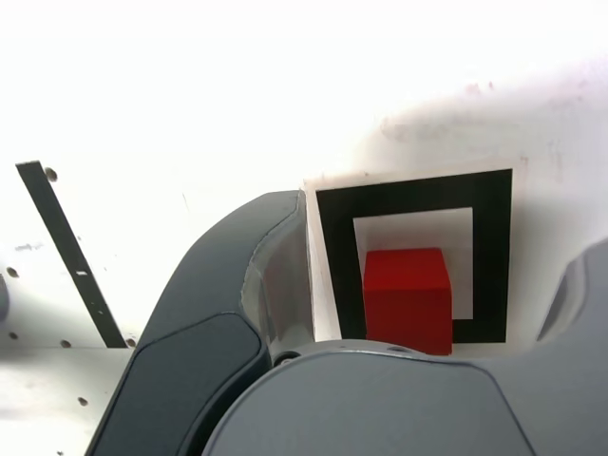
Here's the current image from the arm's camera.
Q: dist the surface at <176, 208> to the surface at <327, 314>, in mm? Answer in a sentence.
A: Between the surface at <176, 208> and the surface at <327, 314>, the distance is 115 millimetres.
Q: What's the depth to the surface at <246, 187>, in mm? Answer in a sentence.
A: Measured from the camera, the surface at <246, 187> is 210 millimetres away.
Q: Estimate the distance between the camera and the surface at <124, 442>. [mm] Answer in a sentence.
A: Measured from the camera, the surface at <124, 442> is 57 millimetres away.
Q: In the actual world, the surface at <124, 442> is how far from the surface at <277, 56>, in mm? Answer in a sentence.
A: Measured point to point, the surface at <124, 442> and the surface at <277, 56> are 169 millimetres apart.
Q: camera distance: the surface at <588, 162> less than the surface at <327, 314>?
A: Yep
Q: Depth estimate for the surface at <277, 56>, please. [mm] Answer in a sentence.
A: The distance between the lens and the surface at <277, 56> is 178 millimetres.
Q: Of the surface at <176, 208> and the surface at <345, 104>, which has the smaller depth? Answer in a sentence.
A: Of the surface at <176, 208> and the surface at <345, 104>, the shallower in depth is the surface at <345, 104>.
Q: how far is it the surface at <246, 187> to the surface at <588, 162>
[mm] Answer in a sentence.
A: distance from the surface at <246, 187> to the surface at <588, 162> is roughly 169 millimetres
